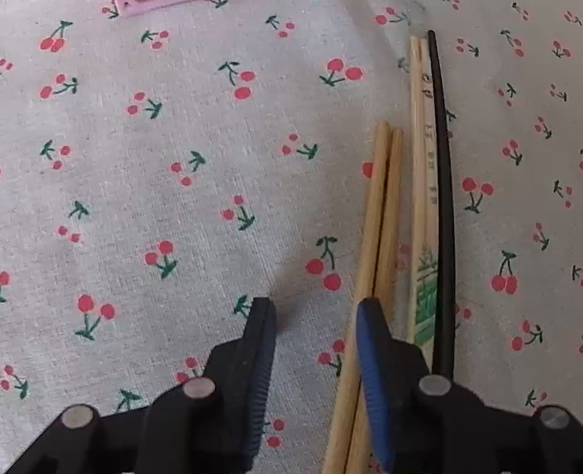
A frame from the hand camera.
> So how far away from us is the point at column 550, row 16 in this picture?
1. 11.1 cm
2. 18.7 cm
3. 31.5 cm
4. 53.0 cm
2
> What's the distance from my viewpoint to the point at column 96, row 340?
1. 23.9 cm
2. 12.0 cm
2
> Along the viewing direction, how far away is the point at column 511, row 115?
1. 16.2 cm
2. 34.4 cm
3. 23.6 cm
1
> Let me know whether the point at column 274, row 379 is farther from the camera than 5 cm.
1. No
2. Yes
2
> how far between the point at column 312, row 327 and the point at column 511, row 115
1. 13.3 cm
2. 7.6 cm
3. 2.4 cm
4. 4.3 cm
1
> Please compare the point at column 222, row 443 and the point at column 259, row 23 and say which is nearer to the camera.
1. the point at column 222, row 443
2. the point at column 259, row 23
1
> Please compute the straight-line distance between the point at column 222, row 443 and the point at column 96, row 340.
1. 15.2 cm
2. 32.5 cm
3. 7.1 cm
3
